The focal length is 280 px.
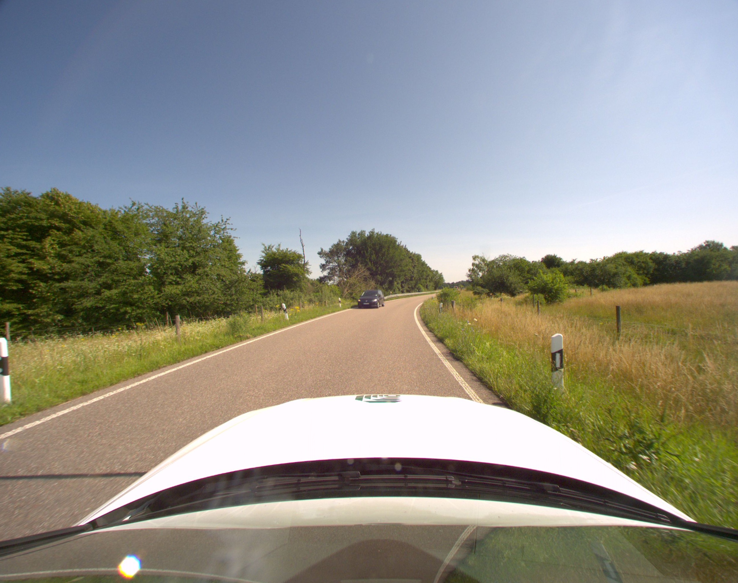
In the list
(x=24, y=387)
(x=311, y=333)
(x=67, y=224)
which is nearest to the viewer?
(x=24, y=387)

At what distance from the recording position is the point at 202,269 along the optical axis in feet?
67.2

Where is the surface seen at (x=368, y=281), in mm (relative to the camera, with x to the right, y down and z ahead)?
(-886, -1454, 46812)

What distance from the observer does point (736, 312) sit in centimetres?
1442

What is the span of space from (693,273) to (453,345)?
82.6 m

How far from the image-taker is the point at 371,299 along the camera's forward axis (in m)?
24.3

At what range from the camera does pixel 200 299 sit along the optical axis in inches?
840

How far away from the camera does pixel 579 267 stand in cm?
5220

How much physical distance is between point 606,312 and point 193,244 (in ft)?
97.0

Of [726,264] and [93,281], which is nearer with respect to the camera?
[93,281]

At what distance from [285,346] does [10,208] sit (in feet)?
73.3

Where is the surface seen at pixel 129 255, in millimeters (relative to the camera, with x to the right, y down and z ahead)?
(-18633, -2566, 21072)

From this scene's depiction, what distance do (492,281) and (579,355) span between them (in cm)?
4539

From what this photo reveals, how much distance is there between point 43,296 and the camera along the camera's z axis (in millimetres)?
16561

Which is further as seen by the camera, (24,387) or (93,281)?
(93,281)

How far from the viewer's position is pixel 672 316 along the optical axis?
14.8 meters

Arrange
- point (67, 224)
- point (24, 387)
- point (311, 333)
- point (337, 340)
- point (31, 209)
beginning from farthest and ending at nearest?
point (67, 224)
point (31, 209)
point (311, 333)
point (337, 340)
point (24, 387)

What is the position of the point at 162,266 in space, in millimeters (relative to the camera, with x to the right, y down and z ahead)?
(-15015, -1659, 19596)

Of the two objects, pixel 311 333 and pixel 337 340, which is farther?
pixel 311 333

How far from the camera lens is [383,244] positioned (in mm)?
48075

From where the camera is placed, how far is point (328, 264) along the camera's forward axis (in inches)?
1959

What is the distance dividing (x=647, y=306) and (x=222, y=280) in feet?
109

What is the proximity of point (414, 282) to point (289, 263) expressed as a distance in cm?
4439
